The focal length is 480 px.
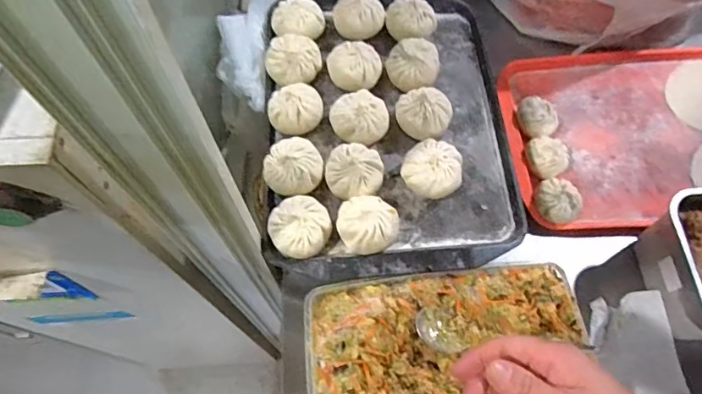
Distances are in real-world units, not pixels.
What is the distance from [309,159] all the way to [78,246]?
3.448ft

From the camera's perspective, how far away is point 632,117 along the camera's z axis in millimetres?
746

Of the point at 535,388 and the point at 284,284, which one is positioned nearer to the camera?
the point at 535,388

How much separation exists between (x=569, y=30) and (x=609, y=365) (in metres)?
0.52

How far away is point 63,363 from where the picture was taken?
1414 mm

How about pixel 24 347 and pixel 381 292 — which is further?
pixel 24 347

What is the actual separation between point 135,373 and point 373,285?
1175mm

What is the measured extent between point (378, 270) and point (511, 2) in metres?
0.56

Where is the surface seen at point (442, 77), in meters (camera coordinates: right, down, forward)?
(0.124, -0.163, 0.650)

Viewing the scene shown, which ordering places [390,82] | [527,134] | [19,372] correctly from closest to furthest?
[390,82]
[527,134]
[19,372]

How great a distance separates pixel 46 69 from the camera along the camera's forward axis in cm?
26.6

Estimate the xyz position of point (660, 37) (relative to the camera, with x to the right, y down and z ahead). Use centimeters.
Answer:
(52.0, -26.8, 78.8)

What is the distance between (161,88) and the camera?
0.29 meters

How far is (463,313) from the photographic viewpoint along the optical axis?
502 mm

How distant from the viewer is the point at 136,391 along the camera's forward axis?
4.590ft

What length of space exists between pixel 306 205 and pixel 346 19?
0.27 metres

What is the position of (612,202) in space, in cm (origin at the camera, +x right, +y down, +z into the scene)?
(38.4, 0.8, 69.5)

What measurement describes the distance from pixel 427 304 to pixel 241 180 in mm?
321

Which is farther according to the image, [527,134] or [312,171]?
[527,134]

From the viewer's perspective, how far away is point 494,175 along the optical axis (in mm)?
577

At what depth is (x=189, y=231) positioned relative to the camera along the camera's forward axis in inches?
19.17

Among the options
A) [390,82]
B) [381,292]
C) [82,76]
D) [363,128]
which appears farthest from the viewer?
[390,82]

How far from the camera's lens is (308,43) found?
2.000 feet
